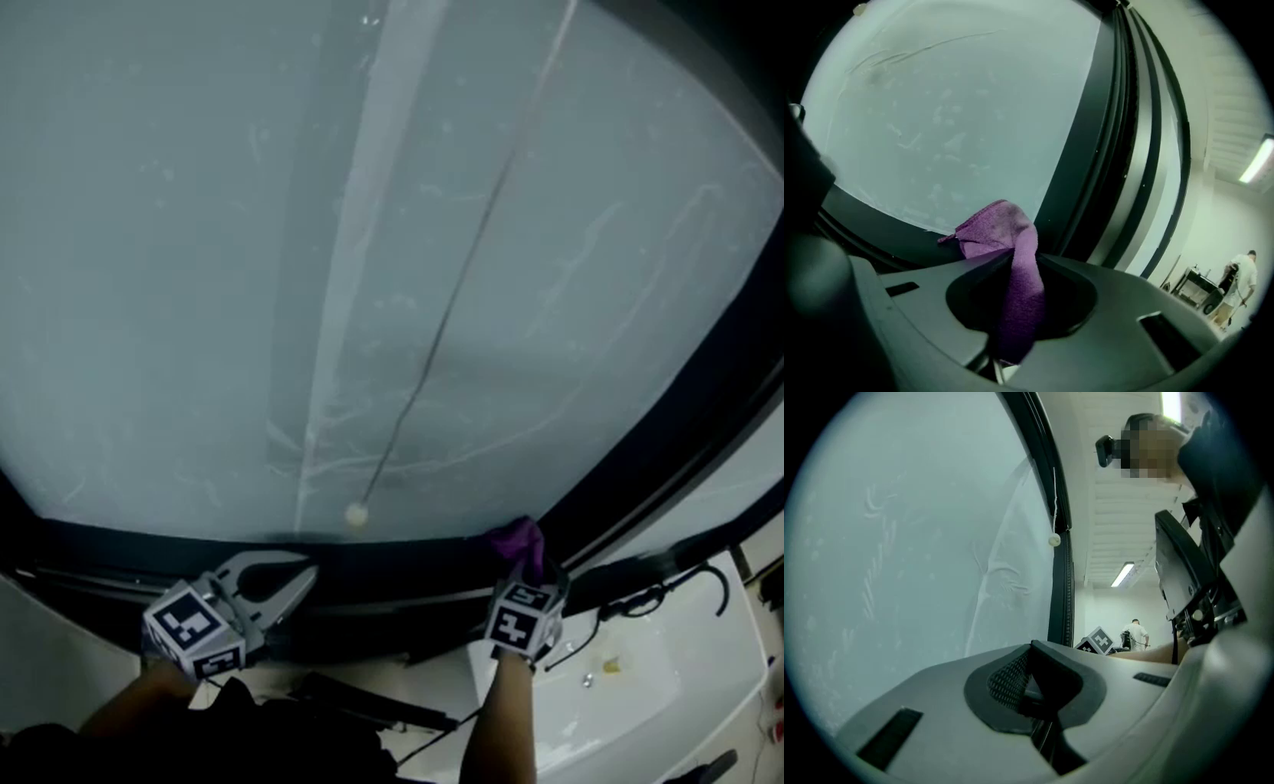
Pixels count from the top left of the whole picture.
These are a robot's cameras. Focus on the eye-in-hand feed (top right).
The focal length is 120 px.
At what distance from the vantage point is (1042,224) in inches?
5.21

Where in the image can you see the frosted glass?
(953, 108)

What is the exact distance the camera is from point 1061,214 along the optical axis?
0.363 ft

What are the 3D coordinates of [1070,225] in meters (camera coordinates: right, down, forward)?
(0.037, 0.027, 0.098)

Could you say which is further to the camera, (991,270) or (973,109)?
(973,109)

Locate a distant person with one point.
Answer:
(1241, 277)

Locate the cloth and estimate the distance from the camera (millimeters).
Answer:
[1000,229], 117 millimeters

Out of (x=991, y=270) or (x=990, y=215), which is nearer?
(x=991, y=270)

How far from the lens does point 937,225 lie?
114 millimetres

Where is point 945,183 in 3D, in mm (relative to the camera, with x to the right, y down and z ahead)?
(-88, -12, 105)

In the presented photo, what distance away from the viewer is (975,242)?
0.382 ft

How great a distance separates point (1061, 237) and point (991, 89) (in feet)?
0.543

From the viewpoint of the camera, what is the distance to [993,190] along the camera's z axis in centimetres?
12.3

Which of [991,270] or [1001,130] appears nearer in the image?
[991,270]

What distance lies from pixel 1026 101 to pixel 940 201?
5.70 inches

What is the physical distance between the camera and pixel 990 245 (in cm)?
11.4

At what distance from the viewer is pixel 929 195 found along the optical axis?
10.2cm

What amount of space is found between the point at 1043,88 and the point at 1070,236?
0.163 metres

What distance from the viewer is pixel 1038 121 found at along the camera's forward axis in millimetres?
118

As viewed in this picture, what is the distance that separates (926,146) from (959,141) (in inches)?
1.42
